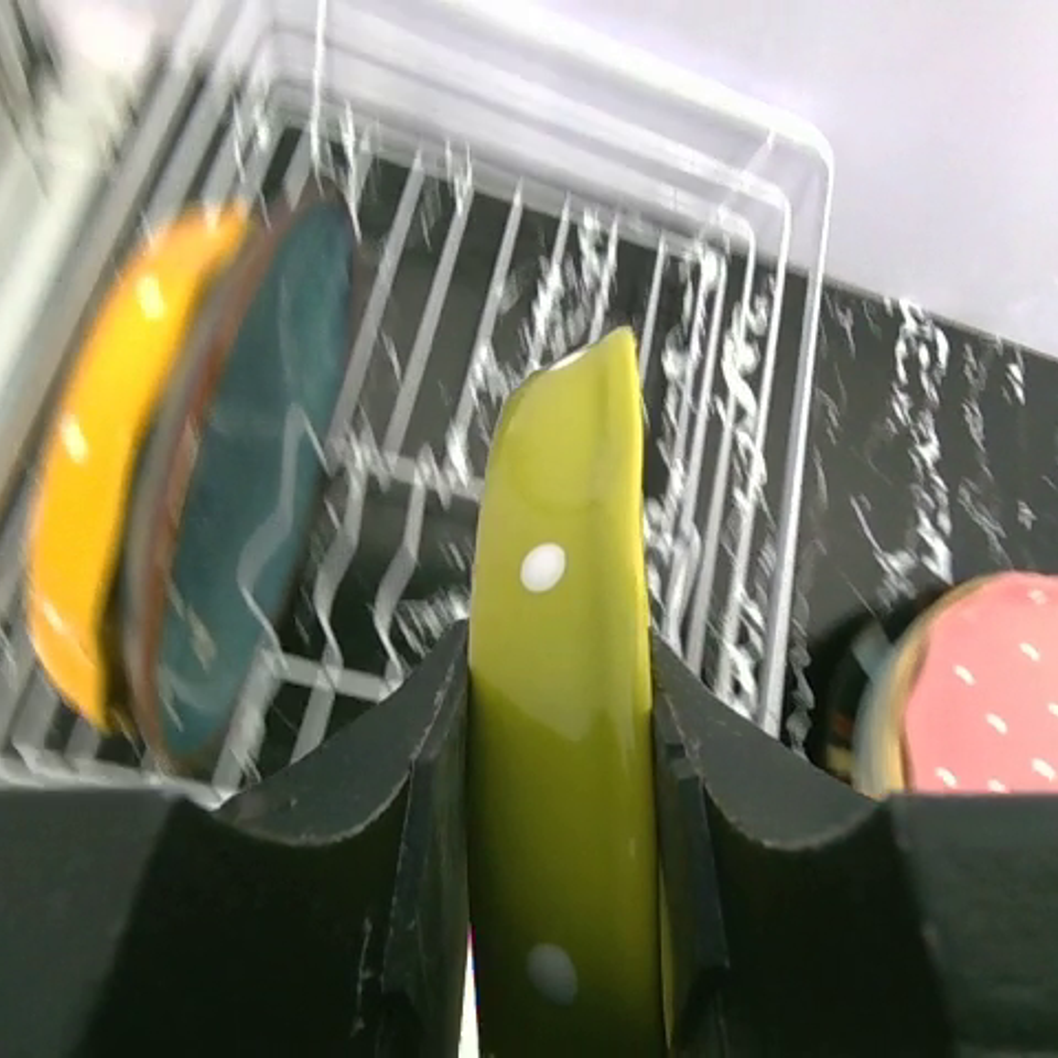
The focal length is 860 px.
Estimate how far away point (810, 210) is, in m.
0.523
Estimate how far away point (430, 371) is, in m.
0.477
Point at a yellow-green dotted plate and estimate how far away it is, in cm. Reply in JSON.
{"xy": [560, 622], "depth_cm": 11.6}
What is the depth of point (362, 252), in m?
0.484
